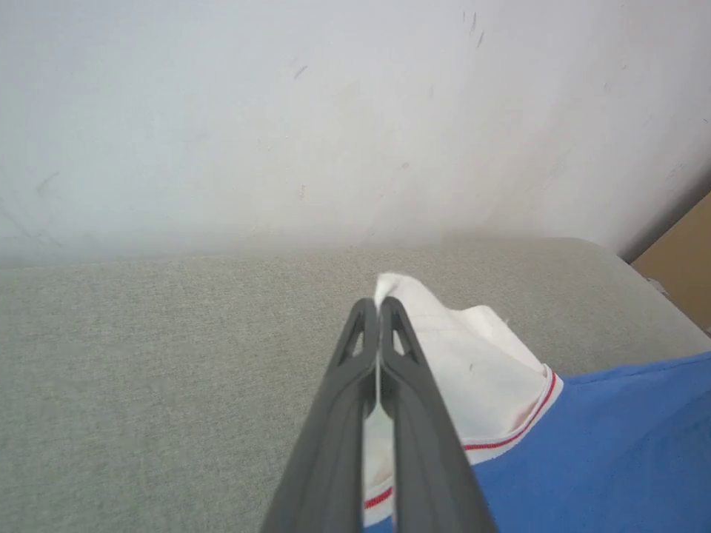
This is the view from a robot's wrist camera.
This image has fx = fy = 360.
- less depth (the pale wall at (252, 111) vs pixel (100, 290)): pixel (100, 290)
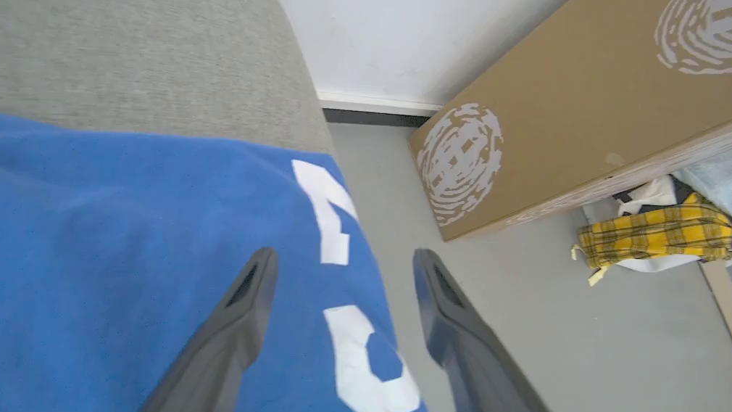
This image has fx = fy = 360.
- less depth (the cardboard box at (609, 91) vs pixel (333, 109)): the cardboard box at (609, 91)
